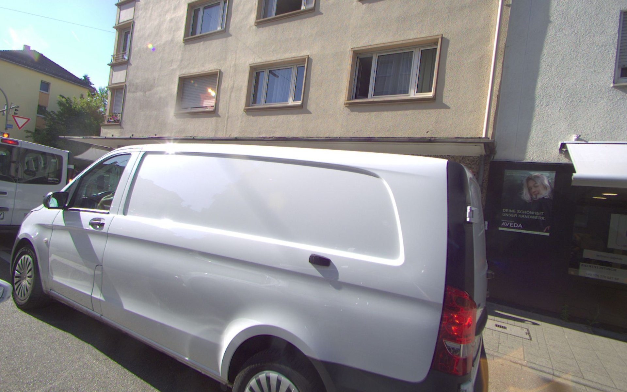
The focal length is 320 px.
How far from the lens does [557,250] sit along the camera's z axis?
238 inches

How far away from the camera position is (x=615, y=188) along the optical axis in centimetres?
439

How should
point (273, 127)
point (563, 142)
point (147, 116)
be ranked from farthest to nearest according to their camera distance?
1. point (147, 116)
2. point (273, 127)
3. point (563, 142)

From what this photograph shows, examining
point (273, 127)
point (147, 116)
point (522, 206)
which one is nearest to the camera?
point (522, 206)

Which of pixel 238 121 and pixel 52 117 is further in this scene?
pixel 52 117

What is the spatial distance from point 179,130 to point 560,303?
1239 cm

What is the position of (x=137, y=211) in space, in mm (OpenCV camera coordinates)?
(-1478, 55, 2686)

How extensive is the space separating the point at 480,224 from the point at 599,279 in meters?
6.23

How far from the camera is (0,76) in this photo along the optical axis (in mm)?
34784

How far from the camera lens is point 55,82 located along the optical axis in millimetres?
38817

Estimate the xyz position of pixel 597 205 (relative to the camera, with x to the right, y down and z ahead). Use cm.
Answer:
(1108, 4, 1263)

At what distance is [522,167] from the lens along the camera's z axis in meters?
6.41

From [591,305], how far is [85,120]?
43814 millimetres

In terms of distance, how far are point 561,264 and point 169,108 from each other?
43.1 feet

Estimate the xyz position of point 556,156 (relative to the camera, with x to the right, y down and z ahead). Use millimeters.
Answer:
(4654, -897, 6198)

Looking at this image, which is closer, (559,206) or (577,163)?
(577,163)

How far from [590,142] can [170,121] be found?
501 inches

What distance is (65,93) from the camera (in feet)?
131

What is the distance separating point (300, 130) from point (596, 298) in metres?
7.46

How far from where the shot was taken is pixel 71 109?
36935mm

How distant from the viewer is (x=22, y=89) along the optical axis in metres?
36.4

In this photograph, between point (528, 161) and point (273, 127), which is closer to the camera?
point (528, 161)

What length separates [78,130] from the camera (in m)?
41.4
